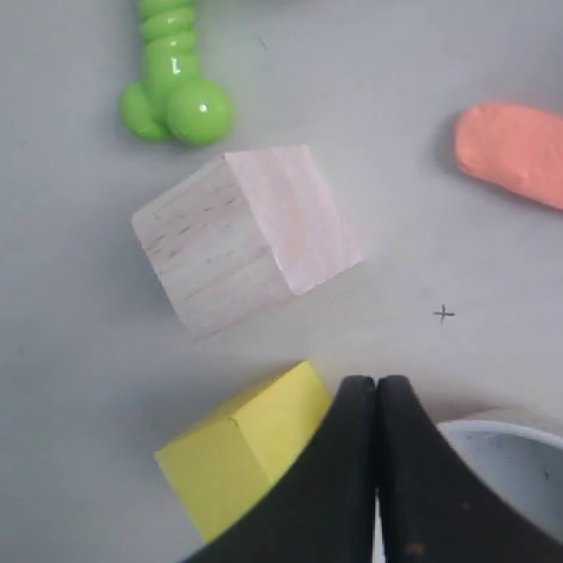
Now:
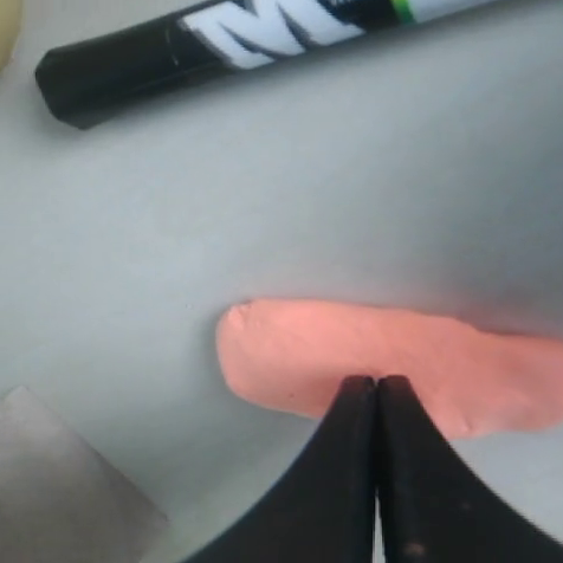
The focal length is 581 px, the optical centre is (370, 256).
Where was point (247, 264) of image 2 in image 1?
[493, 81]
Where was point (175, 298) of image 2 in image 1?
[436, 98]
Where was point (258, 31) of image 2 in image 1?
out of view
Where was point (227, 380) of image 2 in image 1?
[459, 147]
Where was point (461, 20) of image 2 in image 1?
out of view
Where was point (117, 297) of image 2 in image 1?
[399, 91]
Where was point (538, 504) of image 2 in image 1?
out of view
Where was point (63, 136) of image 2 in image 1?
out of view
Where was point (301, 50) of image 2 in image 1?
out of view
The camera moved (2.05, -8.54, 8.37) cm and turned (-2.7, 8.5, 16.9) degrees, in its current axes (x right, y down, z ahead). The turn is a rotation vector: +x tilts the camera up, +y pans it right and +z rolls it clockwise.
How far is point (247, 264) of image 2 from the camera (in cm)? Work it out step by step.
In image 1: (493, 81)
Lens distortion: small
With the camera's turn undone = (493, 81) rotated by (2.7, -8.5, -16.9) degrees = (348, 38)
Shift in y = 38 − 264 = -226 px
Pixels from centre = 38 − 256 = -218 px
Depth = (focal length × move down − pixels from centre × move ahead) ÷ shift = (581 × (-8.54) − (-218) × 8.37) ÷ (-226) = (-4961.74 − (-1824.66)) ÷ (-226) = -3137.08 ÷ (-226) = 13.9 cm
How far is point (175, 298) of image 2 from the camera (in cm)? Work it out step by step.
In image 1: (436, 98)
Lens distortion: small
With the camera's turn undone = (436, 98) rotated by (2.7, -8.5, -16.9) degrees = (298, 69)
Shift in y = 69 − 298 = -229 px
Pixels from centre = 69 − 256 = -187 px
Depth = (focal length × move down − pixels from centre × move ahead) ÷ shift = (581 × (-8.54) − (-187) × 8.37) ÷ (-229) = (-4961.74 − (-1565.19)) ÷ (-229) = -3396.55 ÷ (-229) = 14.8 cm
